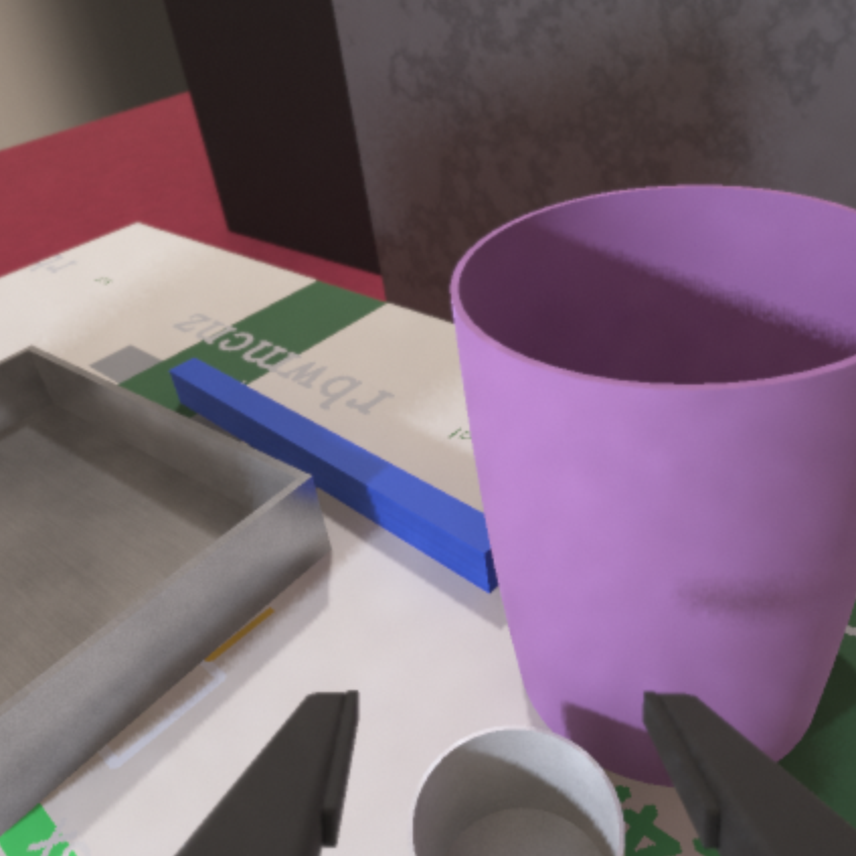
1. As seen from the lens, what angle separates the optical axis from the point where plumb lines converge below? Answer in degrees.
55°
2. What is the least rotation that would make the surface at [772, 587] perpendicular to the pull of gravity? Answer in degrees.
88°
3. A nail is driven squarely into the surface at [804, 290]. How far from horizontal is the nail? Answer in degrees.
1°
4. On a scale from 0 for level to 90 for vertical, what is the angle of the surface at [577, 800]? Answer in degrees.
89°
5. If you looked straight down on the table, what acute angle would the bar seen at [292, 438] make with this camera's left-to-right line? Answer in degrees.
45°
